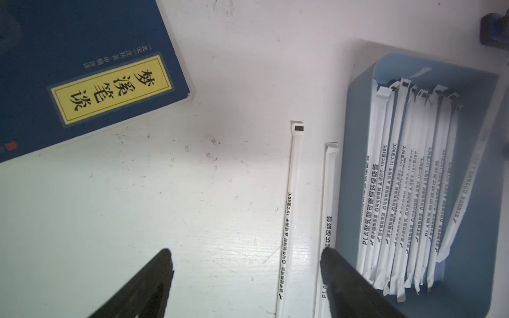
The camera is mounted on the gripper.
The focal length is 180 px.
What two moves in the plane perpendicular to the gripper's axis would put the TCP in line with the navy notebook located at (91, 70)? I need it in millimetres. 138 millimetres to the left; 81 millimetres up.
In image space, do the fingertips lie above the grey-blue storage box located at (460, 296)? Yes.
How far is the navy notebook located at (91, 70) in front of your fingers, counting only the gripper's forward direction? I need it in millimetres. 106 millimetres.
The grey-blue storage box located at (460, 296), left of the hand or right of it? Right.
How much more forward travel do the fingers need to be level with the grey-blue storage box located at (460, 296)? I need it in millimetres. 64 millimetres.
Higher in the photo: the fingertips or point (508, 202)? Point (508, 202).
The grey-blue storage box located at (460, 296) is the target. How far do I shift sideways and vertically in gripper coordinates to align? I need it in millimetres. 265 millimetres to the right; 162 millimetres down.
